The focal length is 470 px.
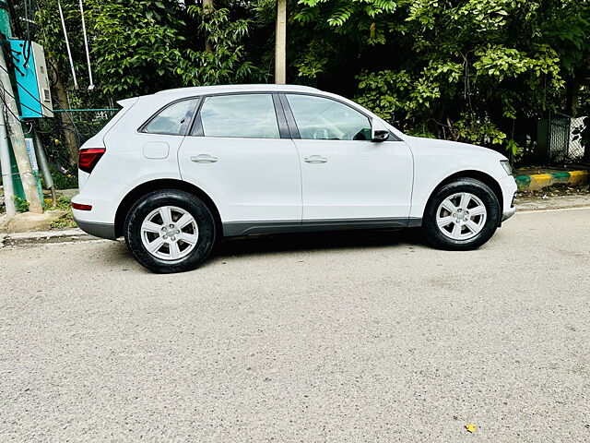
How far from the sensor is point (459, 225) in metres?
4.94

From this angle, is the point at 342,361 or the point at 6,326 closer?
the point at 342,361

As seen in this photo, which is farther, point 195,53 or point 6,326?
point 195,53

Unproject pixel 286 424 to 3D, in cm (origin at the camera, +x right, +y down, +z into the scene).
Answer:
(-4, 96, 223)

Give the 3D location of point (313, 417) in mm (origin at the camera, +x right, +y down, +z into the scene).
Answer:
(91, 944, 2270)

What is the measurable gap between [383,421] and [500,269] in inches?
103

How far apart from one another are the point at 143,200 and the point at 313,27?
4707 millimetres

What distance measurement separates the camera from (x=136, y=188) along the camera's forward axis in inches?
170

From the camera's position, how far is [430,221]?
16.1ft

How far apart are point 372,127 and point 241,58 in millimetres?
4570

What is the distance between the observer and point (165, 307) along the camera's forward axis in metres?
3.59

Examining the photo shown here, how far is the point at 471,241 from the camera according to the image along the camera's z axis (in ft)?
16.3

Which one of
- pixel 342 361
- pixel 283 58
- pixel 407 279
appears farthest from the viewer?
pixel 283 58

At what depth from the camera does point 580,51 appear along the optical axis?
741 centimetres

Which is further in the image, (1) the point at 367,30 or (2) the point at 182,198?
(1) the point at 367,30

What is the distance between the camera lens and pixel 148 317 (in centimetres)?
341

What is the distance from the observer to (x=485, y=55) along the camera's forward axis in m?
6.80

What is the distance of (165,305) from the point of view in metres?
3.65

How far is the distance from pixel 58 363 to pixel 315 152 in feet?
9.17

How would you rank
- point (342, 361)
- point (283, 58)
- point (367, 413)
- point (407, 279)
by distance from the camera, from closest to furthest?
point (367, 413), point (342, 361), point (407, 279), point (283, 58)

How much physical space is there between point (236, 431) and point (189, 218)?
2503mm

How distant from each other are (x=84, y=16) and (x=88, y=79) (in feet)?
6.03

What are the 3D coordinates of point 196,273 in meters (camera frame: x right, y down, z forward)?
(-0.92, 0.49, 4.39)
